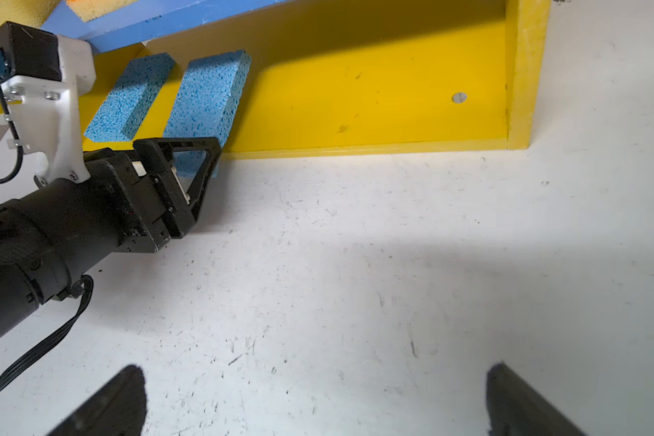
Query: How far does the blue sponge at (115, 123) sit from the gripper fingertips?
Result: 41.0 centimetres
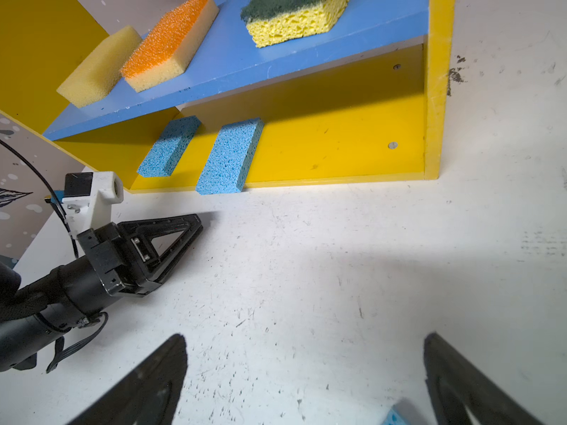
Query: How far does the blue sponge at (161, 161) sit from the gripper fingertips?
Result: 42.1 centimetres
